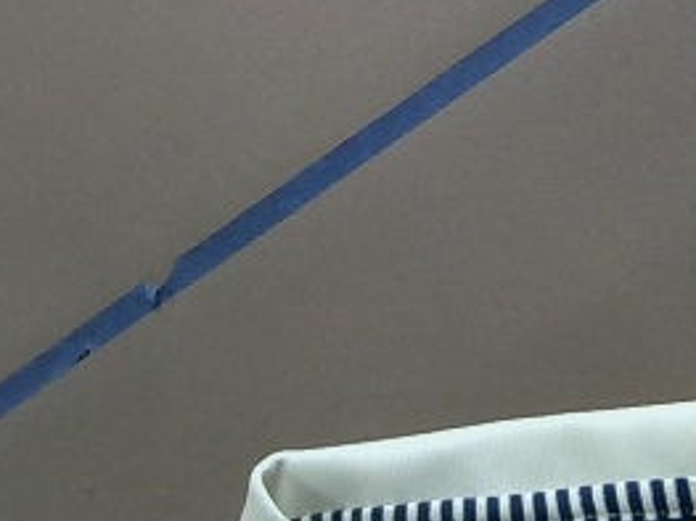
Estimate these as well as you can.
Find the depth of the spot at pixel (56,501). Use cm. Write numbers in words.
Forty centimetres
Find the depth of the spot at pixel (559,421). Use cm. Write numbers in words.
Thirty-three centimetres
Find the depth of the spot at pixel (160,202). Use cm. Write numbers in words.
Forty centimetres
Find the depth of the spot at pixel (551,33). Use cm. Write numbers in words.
Thirty-seven centimetres
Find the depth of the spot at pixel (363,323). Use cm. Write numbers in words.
Thirty-eight centimetres
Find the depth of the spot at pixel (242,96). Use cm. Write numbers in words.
Forty centimetres
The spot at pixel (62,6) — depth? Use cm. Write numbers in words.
Forty-three centimetres
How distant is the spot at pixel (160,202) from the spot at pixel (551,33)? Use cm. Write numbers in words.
Fourteen centimetres
